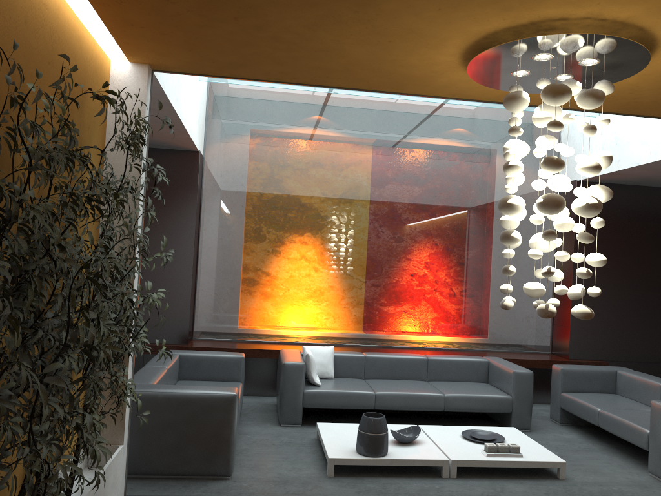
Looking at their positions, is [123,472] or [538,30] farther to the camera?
[123,472]

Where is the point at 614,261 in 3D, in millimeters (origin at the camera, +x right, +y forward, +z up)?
(3833, 7734, -179)

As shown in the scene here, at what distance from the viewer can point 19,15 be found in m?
2.48

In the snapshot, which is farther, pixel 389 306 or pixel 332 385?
pixel 389 306

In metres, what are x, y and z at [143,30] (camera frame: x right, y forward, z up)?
(-1.09, 3.34, 1.27)

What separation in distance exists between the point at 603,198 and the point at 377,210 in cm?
470

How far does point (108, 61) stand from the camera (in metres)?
3.84

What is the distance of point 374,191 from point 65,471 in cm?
643

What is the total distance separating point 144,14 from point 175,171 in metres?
4.06

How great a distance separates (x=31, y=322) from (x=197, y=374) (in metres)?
4.17

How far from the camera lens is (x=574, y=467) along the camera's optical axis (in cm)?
514

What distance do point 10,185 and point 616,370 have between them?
6.65m

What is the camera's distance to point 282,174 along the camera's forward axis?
770 cm

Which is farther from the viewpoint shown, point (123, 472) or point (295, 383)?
point (295, 383)

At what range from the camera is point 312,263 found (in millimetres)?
7723

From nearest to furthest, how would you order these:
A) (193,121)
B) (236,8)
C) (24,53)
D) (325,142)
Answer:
(24,53), (236,8), (193,121), (325,142)

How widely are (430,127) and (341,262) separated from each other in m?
2.26

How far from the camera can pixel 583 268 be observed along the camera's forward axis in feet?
10.2

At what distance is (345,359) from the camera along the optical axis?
6.65 m

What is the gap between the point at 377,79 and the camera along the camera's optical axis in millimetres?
3982

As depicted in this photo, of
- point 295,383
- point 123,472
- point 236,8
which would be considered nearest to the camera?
point 236,8

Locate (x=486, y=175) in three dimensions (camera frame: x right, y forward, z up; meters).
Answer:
(2.19, 8.04, 1.02)

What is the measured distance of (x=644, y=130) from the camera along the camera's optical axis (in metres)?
6.39
